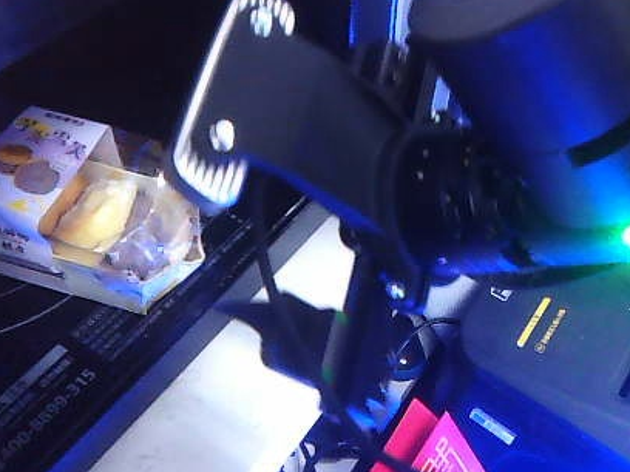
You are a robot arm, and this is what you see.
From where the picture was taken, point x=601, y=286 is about 71.5 cm away.
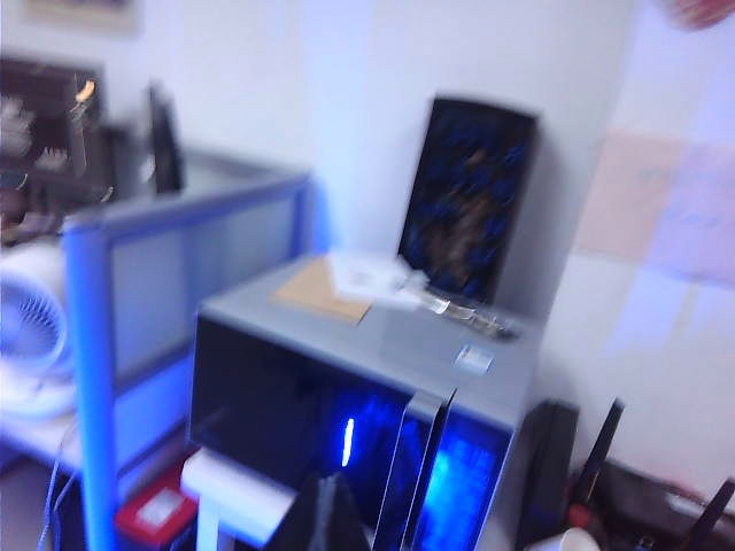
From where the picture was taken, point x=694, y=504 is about 77.1 cm away.
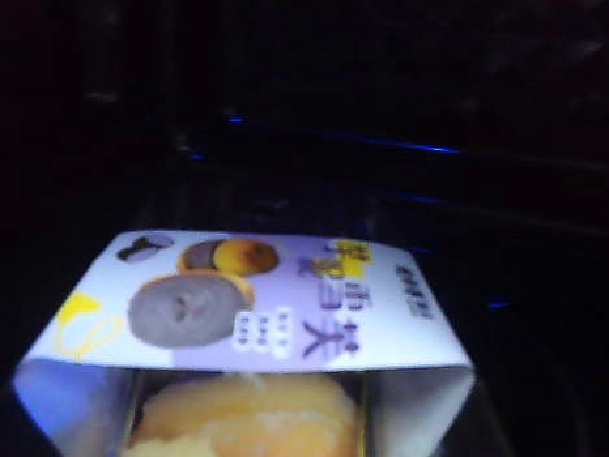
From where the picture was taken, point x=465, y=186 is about 32.8 cm away.
